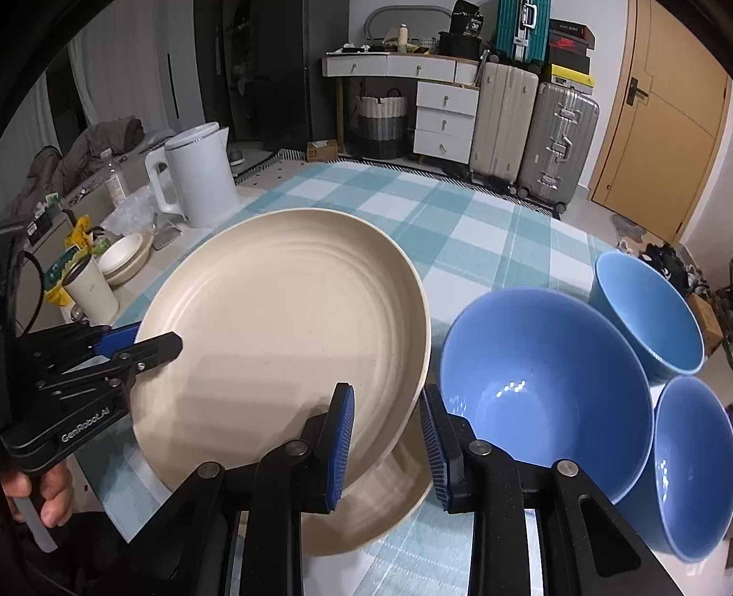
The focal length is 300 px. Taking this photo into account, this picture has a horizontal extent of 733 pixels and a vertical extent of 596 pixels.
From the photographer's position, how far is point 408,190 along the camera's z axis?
54.1 cm

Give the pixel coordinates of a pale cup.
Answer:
(91, 289)

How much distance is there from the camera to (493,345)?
0.739ft

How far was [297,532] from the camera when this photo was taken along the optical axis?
0.158 feet

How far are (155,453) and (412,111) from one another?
7.547 feet

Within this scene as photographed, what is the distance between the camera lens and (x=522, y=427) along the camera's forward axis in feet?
0.70

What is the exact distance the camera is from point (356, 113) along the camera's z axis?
197.9 centimetres

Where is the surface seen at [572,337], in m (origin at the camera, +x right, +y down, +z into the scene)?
(0.185, 0.032, 0.214)

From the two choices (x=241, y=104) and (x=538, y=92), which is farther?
(x=241, y=104)

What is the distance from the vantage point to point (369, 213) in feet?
1.57

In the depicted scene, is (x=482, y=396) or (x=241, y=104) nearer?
(x=482, y=396)

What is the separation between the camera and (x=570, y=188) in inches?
56.87

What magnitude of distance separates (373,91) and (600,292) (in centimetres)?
238.9

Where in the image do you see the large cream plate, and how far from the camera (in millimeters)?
[285,334], 187 millimeters

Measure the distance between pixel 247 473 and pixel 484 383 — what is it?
0.21 m

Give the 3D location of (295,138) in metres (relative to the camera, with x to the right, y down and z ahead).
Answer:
(-0.604, -1.335, 2.142)

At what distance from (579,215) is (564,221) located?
25.4 cm

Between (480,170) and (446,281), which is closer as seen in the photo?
(446,281)

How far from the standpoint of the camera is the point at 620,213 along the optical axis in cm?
174.0
